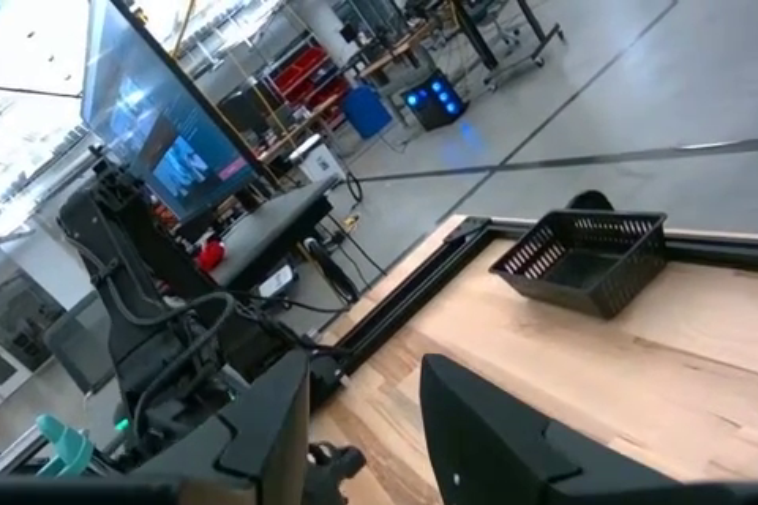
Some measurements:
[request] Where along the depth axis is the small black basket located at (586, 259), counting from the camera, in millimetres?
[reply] about 586 mm
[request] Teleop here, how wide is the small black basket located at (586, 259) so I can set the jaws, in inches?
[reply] about 6.4 in
